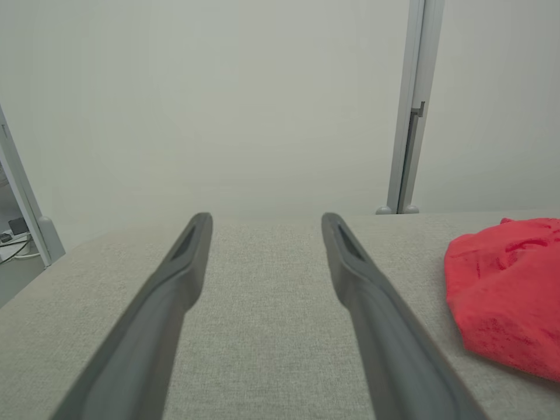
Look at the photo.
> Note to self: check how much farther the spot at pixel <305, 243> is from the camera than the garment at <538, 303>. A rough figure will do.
18 cm
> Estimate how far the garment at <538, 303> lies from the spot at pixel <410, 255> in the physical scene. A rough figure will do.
14 cm
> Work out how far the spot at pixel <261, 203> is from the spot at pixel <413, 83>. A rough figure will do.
46 cm
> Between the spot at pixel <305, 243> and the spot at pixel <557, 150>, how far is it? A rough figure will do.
73 cm
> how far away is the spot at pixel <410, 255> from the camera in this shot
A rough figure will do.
35 cm
